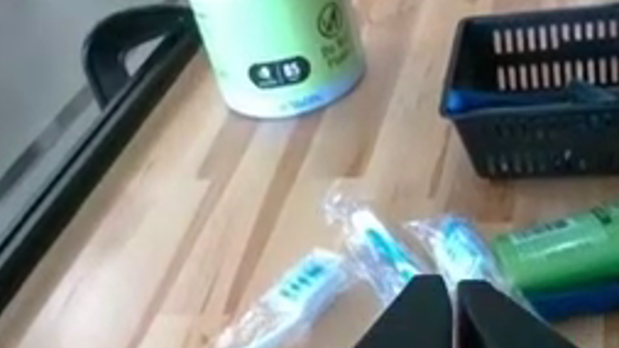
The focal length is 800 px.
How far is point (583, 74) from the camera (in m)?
0.490
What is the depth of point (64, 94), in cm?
276.9
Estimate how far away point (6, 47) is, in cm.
326.1
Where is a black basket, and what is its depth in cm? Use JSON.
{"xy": [605, 126], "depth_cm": 39.8}
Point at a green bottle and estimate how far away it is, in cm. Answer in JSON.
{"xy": [615, 241], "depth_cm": 35.3}
